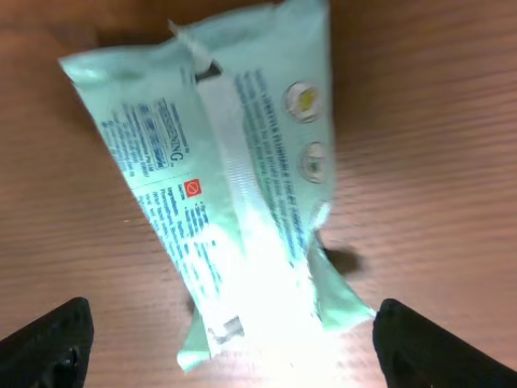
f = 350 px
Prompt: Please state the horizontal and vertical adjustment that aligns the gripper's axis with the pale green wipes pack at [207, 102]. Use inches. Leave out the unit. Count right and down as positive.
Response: (-0.2, -2.0)

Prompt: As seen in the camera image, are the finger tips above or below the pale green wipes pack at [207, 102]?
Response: below

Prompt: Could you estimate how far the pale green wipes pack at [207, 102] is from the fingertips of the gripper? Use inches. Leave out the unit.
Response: 2.4

